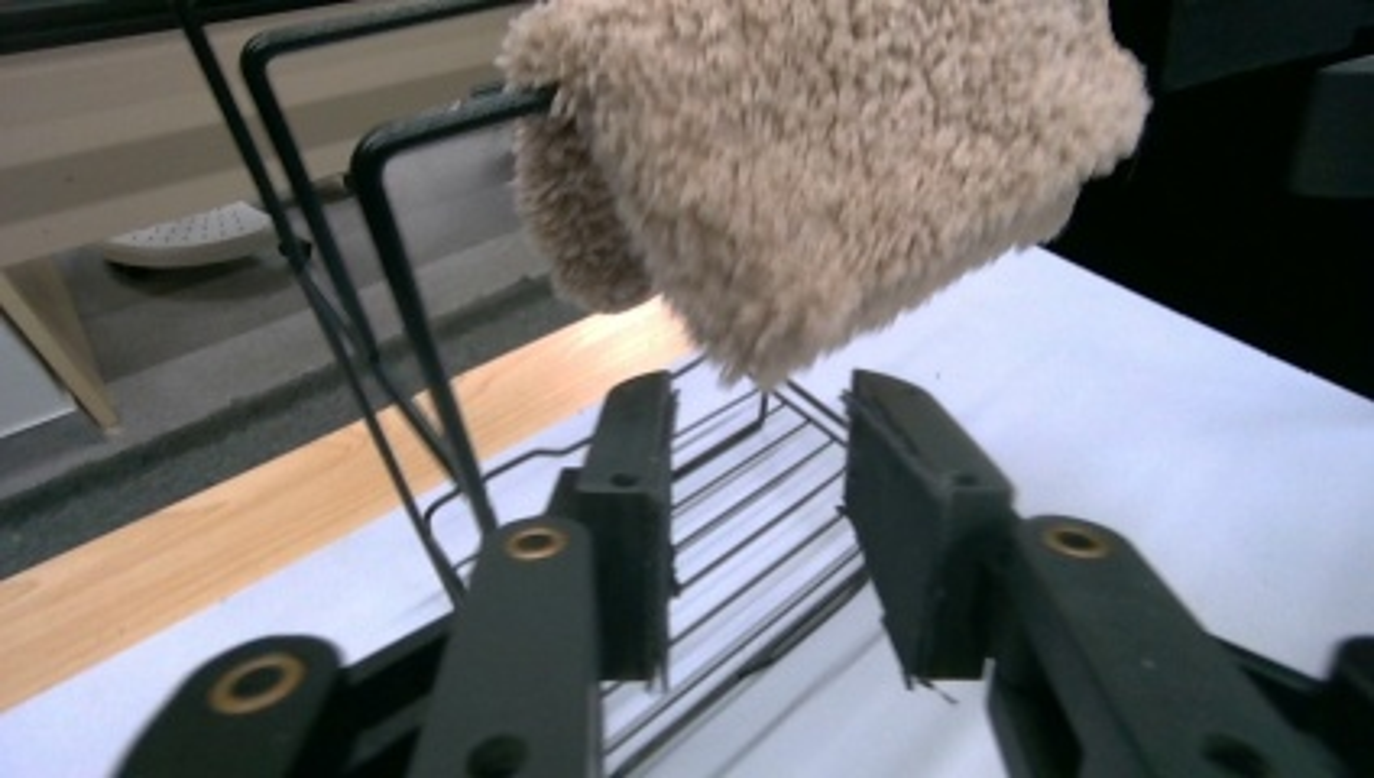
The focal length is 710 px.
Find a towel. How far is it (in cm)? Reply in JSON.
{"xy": [789, 153], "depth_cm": 10.7}
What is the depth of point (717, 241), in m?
0.101
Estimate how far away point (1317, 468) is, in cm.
40.5
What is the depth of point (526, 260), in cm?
163.4
